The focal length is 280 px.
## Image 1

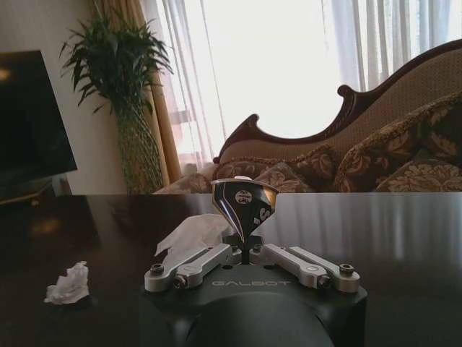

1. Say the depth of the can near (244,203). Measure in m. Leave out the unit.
0.23
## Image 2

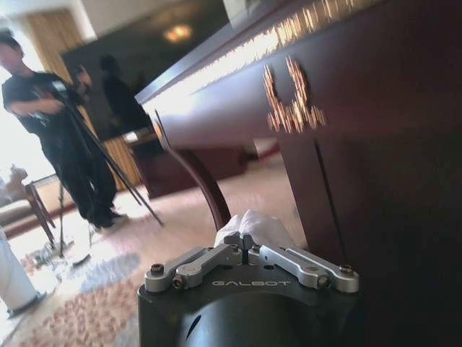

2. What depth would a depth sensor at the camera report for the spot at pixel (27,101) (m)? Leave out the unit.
1.83
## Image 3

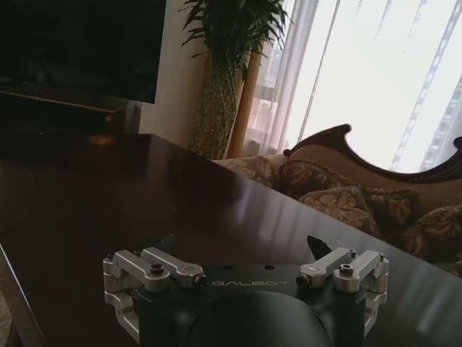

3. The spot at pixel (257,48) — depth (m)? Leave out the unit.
2.03
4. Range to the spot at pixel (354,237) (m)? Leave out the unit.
0.45
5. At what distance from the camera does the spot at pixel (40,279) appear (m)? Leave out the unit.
0.25
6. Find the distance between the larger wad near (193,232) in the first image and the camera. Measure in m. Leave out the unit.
0.34
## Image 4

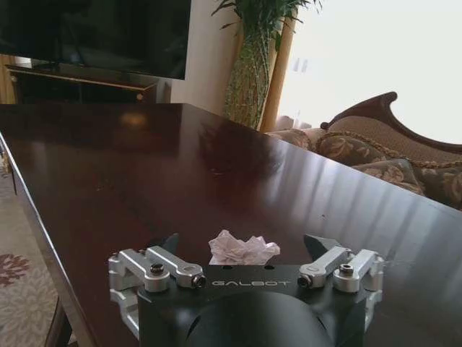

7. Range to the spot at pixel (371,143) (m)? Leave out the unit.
1.42
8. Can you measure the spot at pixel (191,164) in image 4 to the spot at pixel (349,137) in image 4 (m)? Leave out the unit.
1.27
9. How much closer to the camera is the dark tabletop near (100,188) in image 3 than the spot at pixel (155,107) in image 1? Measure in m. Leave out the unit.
2.23
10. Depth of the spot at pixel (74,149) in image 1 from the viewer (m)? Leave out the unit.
2.50
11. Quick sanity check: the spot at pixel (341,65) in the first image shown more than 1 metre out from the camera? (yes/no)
Yes.
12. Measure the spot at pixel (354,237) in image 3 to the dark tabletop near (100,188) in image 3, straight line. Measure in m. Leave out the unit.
0.41
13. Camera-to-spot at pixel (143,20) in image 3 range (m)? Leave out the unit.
2.07
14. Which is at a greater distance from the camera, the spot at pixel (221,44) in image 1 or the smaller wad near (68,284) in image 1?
spot at pixel (221,44) in image 1
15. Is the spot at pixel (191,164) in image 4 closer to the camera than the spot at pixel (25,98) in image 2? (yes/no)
Yes.
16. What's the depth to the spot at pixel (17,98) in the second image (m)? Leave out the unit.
1.81
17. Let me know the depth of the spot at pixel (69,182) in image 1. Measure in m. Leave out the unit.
2.45
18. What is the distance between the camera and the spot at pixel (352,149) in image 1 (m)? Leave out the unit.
1.33
